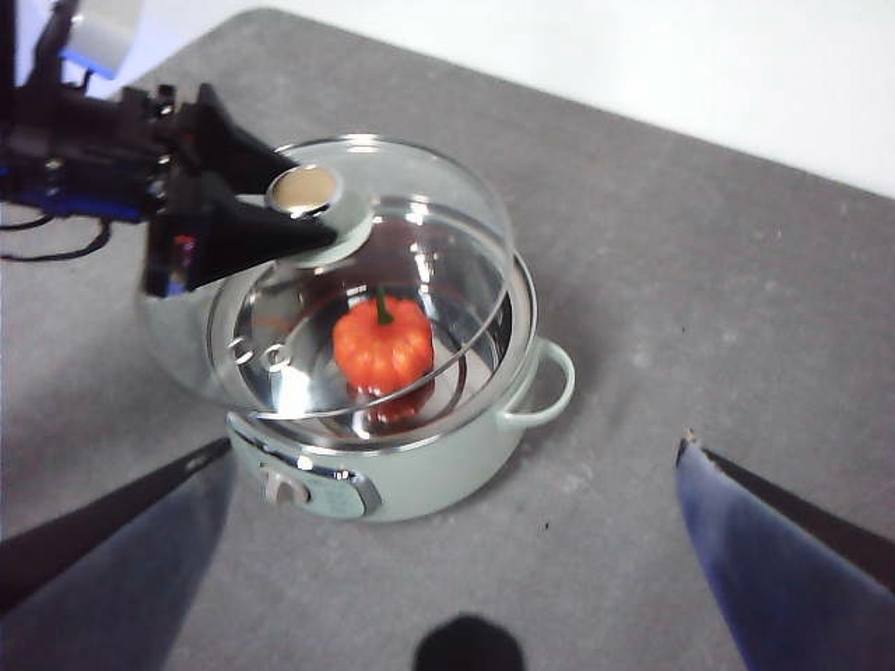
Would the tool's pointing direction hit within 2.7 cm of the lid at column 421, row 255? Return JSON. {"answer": false}
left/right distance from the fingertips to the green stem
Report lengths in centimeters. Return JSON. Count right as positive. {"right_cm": -5.6}
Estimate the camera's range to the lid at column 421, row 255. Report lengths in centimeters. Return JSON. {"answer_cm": 52.9}
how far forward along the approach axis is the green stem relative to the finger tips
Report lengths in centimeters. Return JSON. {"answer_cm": 33.2}
